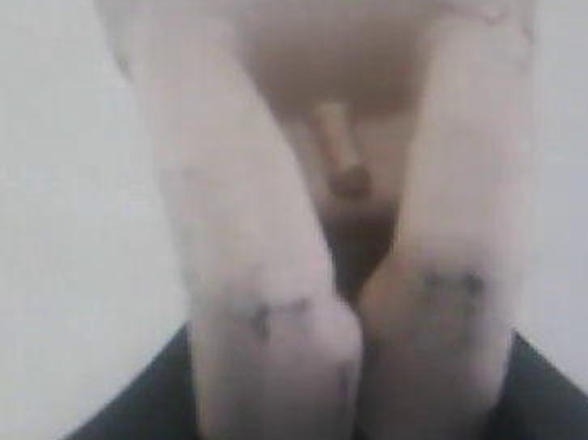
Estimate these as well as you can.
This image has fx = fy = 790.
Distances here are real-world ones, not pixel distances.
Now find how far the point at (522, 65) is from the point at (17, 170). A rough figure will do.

Roughly 6 inches.

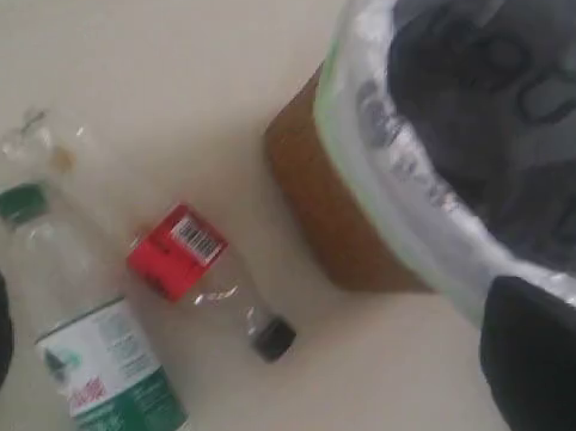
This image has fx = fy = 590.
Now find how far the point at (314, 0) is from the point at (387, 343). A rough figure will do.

Roughly 13 inches.

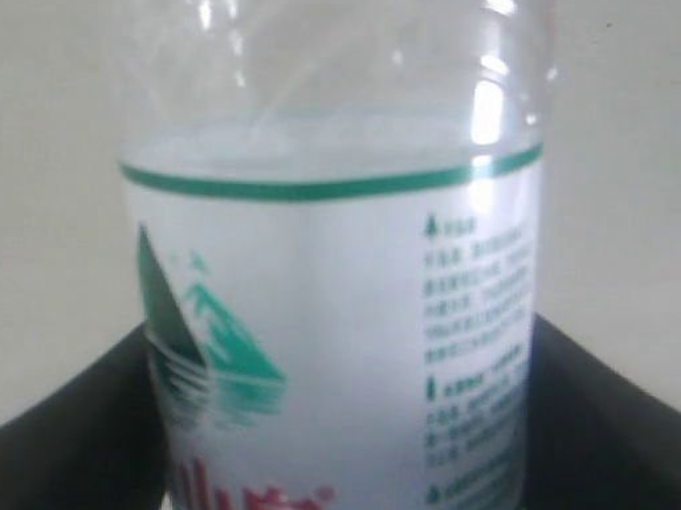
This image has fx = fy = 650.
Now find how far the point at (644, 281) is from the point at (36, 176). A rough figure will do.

Roughly 10 inches.

